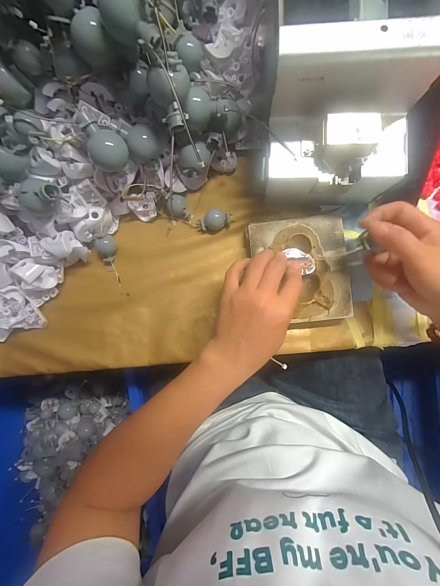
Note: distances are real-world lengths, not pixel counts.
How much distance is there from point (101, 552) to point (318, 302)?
286 millimetres

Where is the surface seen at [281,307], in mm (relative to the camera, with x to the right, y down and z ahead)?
(54, 12, 234)

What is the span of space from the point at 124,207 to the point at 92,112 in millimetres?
97

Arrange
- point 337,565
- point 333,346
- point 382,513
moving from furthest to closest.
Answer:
point 333,346
point 382,513
point 337,565

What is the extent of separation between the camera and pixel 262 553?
0.628 ft

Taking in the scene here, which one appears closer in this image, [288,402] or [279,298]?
[279,298]

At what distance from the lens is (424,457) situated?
0.644m

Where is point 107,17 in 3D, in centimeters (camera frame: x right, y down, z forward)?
(-8.5, -21.0, 20.4)

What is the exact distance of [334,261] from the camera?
0.293m

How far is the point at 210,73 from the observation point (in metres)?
0.278

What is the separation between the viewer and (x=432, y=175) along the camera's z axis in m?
0.305

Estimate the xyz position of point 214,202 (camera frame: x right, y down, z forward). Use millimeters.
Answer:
(-6, -110, 327)

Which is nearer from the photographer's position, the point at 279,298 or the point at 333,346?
the point at 279,298

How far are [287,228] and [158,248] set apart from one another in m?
0.154

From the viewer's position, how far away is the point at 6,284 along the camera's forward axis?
0.313 m

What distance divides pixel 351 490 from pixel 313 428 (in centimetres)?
7.5

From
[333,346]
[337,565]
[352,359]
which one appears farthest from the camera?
[352,359]

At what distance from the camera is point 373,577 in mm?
178

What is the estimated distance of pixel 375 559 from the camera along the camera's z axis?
18.3 cm

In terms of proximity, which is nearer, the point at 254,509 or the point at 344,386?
the point at 254,509

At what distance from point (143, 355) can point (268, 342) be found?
0.171m

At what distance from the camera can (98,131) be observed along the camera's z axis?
0.831 feet

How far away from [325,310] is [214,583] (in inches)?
9.47
